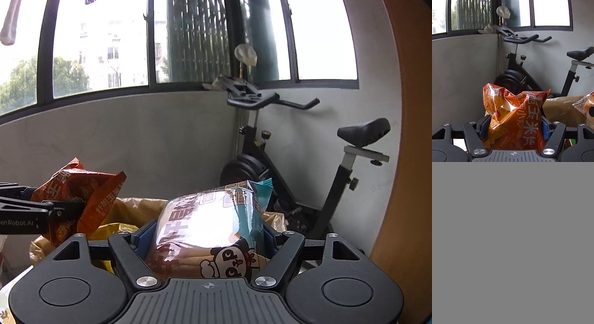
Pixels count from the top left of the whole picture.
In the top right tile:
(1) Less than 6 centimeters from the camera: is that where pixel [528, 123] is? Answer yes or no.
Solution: No
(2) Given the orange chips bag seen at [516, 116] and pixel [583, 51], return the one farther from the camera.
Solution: Pixel [583, 51]
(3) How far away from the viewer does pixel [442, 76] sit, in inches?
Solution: 35.5 inches
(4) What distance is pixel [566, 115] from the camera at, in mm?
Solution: 269 millimeters
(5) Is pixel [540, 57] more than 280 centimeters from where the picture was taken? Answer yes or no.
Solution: No
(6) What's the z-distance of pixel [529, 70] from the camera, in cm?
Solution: 139.5 centimeters
